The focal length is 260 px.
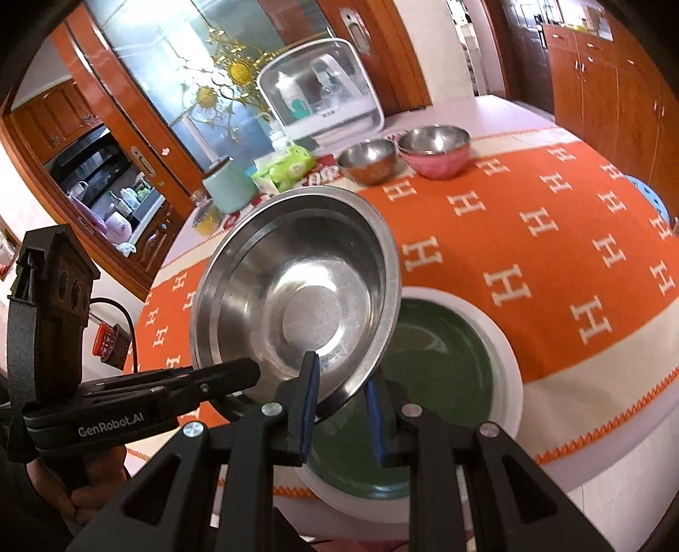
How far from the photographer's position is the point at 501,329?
0.21 meters

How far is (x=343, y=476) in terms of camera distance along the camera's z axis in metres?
0.17

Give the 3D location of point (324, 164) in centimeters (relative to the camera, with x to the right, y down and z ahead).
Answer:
(-3.8, -30.7, 56.9)

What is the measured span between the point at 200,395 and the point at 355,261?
0.12 m

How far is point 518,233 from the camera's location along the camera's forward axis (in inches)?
10.33

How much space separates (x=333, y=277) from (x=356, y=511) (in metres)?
0.20

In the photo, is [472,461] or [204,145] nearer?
[472,461]

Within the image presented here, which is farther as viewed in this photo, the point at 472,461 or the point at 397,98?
the point at 397,98

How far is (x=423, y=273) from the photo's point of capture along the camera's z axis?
288 millimetres

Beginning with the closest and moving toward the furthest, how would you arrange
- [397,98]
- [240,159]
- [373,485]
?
[373,485]
[397,98]
[240,159]

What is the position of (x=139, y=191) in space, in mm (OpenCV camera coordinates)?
(-1458, -729, 1353)

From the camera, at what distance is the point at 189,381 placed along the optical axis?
0.370 ft

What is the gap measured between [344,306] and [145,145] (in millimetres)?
992

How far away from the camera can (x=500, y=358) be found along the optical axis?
0.19m

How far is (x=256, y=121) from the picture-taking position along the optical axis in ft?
2.15

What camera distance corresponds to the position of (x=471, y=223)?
30.1 centimetres

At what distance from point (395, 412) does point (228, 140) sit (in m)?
0.91

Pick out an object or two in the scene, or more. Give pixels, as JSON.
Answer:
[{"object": "green plate", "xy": [446, 361]}]
